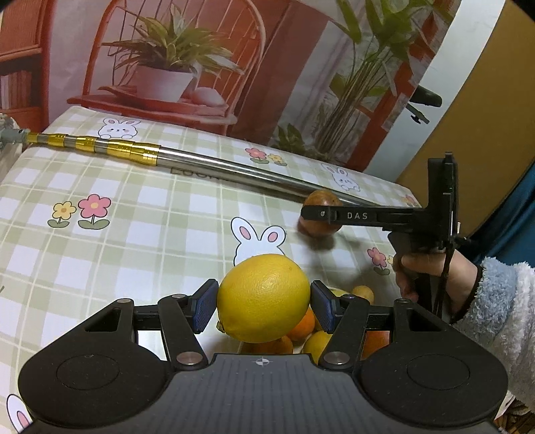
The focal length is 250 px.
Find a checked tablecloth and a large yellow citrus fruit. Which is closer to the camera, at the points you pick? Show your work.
Checked tablecloth: at (134, 234), depth ≈ 23.8 cm
Large yellow citrus fruit: at (263, 297), depth ≈ 12.1 cm
Comparison: 12.1 < 23.8
Answer: large yellow citrus fruit
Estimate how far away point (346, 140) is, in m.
0.73
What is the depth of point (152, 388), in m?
0.05
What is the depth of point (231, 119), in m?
0.62
